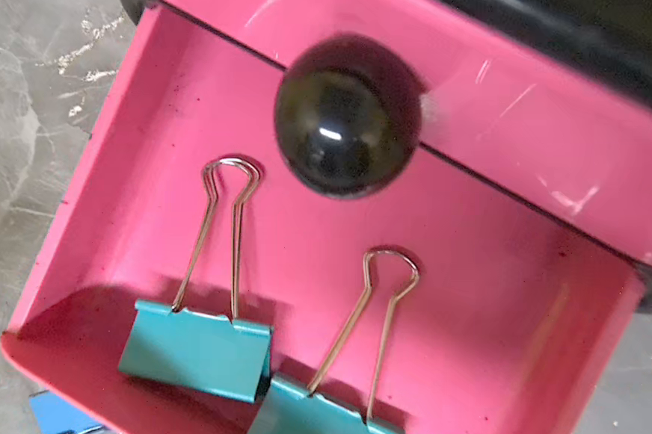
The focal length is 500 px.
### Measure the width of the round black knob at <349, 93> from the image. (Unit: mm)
approximately 28 mm

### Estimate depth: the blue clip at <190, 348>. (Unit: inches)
approximately 7.0 in

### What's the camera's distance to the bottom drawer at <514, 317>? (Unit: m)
approximately 0.175 m

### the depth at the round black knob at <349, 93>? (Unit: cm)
approximately 9.3 cm

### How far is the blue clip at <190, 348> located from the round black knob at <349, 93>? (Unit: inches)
approximately 4.5 in

